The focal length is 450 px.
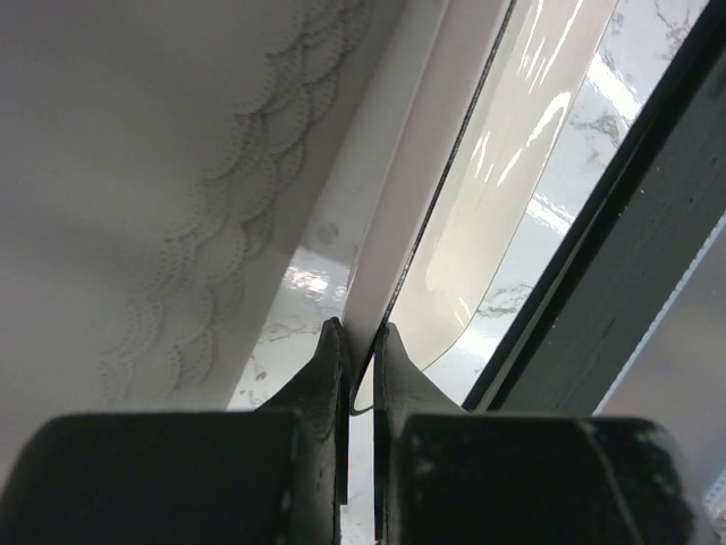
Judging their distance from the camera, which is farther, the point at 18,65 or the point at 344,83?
the point at 344,83

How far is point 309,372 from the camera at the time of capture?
0.315 feet

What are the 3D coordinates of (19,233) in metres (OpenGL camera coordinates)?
(-0.148, 0.017, -0.186)

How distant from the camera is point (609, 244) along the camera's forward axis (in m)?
0.35

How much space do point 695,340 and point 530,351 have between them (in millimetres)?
221

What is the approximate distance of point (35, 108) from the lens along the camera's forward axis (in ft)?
0.57

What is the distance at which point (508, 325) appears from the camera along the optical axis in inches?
13.30

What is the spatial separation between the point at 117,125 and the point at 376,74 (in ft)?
0.40

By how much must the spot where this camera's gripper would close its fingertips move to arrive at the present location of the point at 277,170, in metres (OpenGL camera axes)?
(-0.044, 0.069, -0.069)

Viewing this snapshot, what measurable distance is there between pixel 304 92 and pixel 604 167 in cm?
22.7

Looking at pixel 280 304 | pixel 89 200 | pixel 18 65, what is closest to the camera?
pixel 18 65

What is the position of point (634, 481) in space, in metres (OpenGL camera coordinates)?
(0.018, -0.014, -0.030)

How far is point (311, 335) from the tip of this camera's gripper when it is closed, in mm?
128

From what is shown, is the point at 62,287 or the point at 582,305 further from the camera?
the point at 582,305

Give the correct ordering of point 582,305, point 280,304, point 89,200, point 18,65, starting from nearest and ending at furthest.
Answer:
point 18,65, point 89,200, point 280,304, point 582,305

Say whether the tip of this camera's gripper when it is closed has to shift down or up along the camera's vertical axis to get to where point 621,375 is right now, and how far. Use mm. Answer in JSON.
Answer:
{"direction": "down", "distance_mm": 77}

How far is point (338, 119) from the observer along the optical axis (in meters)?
0.22

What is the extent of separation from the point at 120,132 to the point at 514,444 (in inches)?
8.15

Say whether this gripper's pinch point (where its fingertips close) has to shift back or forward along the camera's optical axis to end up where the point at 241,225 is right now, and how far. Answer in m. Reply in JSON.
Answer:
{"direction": "forward", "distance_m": 0.072}

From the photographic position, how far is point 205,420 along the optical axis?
0.03 meters

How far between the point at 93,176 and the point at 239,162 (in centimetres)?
6.2

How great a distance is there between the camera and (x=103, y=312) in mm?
209

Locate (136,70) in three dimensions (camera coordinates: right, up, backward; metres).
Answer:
(-0.096, 0.084, -0.182)

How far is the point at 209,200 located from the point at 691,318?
45.4 cm

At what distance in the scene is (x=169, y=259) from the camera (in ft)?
0.70

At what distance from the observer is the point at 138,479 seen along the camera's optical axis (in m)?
0.03

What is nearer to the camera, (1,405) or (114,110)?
(114,110)
